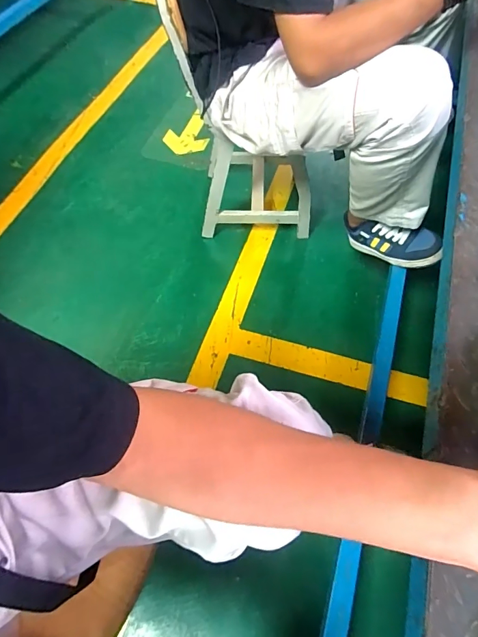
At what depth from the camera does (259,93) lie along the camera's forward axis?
770 mm

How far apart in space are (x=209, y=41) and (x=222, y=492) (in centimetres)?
86.4

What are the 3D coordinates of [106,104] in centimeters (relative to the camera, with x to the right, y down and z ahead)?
(-62.3, -102.9, 188.6)

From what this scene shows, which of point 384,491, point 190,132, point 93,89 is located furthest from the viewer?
point 93,89

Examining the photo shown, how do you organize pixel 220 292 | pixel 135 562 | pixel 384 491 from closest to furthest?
1. pixel 384 491
2. pixel 135 562
3. pixel 220 292

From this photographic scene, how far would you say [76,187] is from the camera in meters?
1.51

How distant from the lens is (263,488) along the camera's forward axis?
0.26 meters

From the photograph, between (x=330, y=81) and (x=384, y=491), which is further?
(x=330, y=81)

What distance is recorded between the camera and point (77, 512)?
1.244 feet

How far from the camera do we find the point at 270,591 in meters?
0.90

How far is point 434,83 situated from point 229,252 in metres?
0.89

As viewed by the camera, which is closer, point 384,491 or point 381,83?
point 384,491

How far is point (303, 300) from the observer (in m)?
1.28

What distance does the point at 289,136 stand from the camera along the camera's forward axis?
0.76 m

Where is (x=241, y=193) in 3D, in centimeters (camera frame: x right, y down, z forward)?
(1.7, -49.6, 151.5)

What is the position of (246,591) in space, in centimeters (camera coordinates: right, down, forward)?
(2.4, 63.0, 91.1)

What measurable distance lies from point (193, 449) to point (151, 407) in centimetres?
4.4

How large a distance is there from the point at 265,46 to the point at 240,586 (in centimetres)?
119.8

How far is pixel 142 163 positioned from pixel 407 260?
1.15 m

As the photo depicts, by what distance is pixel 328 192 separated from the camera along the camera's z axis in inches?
56.93

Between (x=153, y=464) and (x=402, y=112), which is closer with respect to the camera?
(x=153, y=464)

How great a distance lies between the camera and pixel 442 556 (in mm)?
222

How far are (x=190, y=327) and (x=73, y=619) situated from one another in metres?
0.80
